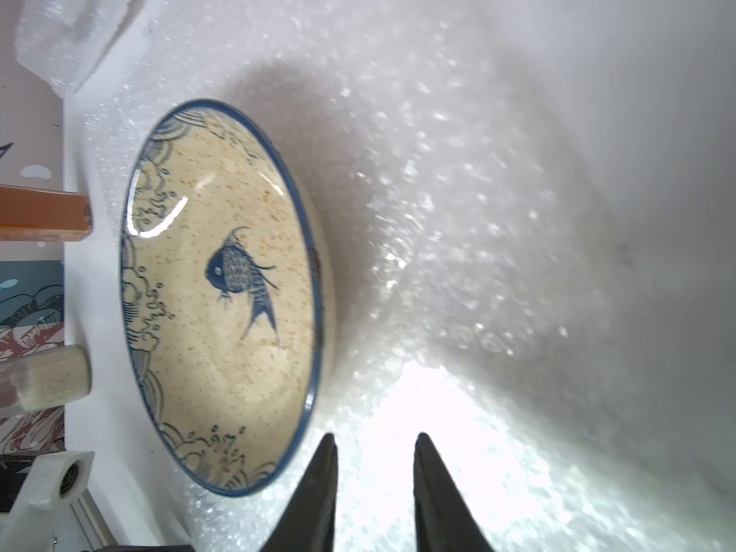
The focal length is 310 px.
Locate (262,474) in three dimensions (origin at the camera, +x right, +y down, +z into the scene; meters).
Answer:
(-0.047, 0.083, 0.140)

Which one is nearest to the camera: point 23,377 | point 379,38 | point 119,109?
point 379,38

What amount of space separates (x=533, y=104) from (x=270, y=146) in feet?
0.305

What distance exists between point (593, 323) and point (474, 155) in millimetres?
64

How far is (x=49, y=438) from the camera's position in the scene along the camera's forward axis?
1.631 feet

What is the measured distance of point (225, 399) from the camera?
188mm

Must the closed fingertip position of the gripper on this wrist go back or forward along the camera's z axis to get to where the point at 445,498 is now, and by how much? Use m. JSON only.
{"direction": "back", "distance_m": 0.027}

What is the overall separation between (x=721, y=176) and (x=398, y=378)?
0.115 metres

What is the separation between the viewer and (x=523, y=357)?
0.105 meters

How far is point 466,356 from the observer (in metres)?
0.116

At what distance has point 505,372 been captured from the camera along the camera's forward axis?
10.9 cm

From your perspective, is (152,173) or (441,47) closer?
(441,47)

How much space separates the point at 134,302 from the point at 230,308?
7.4cm

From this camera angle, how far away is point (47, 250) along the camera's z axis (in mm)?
451

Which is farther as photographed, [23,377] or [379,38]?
[23,377]

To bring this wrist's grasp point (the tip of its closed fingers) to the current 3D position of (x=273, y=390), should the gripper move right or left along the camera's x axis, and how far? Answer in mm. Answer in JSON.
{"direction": "left", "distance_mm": 54}

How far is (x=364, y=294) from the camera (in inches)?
5.52

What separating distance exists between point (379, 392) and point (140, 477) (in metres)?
0.317

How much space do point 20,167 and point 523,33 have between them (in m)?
0.598

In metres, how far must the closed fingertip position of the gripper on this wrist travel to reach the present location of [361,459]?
0.061

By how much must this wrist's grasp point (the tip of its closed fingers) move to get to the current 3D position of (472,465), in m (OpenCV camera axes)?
(0.037, 0.017, 0.022)

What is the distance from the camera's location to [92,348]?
0.373m

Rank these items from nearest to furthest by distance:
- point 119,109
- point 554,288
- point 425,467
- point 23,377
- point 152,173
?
point 425,467 → point 554,288 → point 152,173 → point 119,109 → point 23,377

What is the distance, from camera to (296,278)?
15.5 centimetres

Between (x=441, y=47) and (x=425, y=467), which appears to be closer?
(x=425, y=467)

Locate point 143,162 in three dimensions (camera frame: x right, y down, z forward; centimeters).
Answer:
(-12.8, -6.0, 18.0)

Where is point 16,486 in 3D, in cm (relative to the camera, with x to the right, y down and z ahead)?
(-23.3, 13.0, 21.1)
